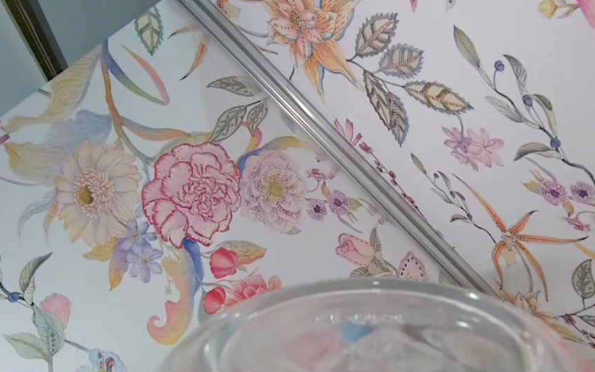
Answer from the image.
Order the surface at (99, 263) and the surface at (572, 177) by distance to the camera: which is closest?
the surface at (572, 177)
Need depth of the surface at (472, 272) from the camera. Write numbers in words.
eighty-two centimetres
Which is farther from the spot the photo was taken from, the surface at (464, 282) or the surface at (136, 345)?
the surface at (464, 282)
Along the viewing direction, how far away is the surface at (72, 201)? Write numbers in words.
seventy-six centimetres
